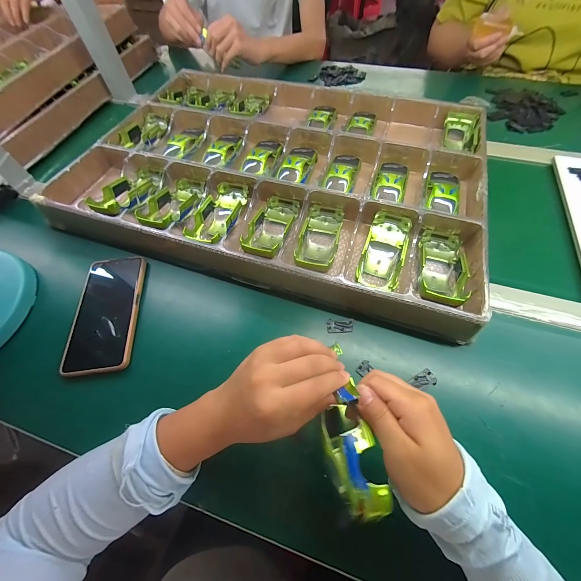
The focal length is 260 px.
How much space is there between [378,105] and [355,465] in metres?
0.610

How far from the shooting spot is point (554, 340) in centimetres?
32.0

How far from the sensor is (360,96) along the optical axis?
52.0 cm

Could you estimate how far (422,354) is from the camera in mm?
318

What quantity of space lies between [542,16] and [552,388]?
83.6 cm

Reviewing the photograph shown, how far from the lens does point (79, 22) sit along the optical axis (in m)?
0.513

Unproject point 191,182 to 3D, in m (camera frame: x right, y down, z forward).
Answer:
(-0.175, -0.189, 0.464)

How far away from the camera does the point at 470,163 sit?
0.421 meters

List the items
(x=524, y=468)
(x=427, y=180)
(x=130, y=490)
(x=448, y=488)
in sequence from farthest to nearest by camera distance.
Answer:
(x=427, y=180) → (x=524, y=468) → (x=130, y=490) → (x=448, y=488)

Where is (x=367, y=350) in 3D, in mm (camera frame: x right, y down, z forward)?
(94, 74, 324)

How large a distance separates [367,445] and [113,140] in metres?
0.629

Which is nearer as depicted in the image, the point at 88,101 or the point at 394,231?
the point at 394,231

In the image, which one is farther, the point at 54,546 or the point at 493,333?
the point at 493,333

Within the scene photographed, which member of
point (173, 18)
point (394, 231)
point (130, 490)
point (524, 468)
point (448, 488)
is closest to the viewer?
point (448, 488)

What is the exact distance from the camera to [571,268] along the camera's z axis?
1.227 feet

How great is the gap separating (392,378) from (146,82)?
3.188 ft

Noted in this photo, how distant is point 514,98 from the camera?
1.869 ft

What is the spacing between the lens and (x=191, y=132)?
1.703ft

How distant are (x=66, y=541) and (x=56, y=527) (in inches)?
0.53

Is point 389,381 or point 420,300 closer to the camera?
point 389,381

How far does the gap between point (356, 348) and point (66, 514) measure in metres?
0.305

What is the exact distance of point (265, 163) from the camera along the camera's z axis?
1.504ft

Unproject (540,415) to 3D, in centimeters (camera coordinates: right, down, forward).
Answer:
(26.8, 13.4, 28.3)
